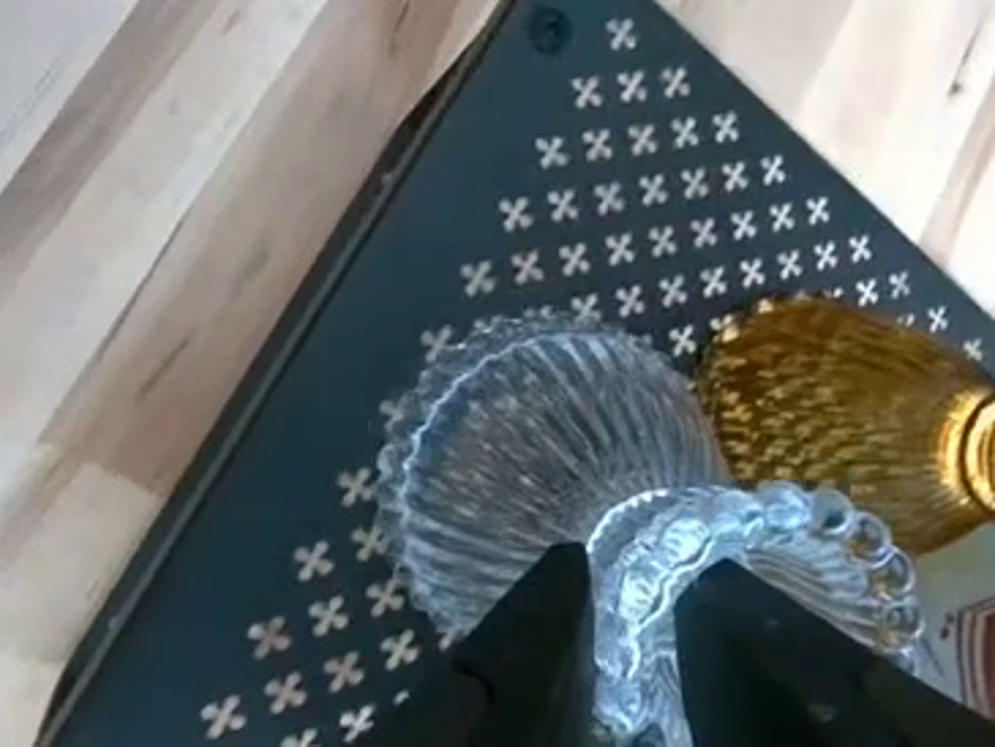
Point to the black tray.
(314, 573)
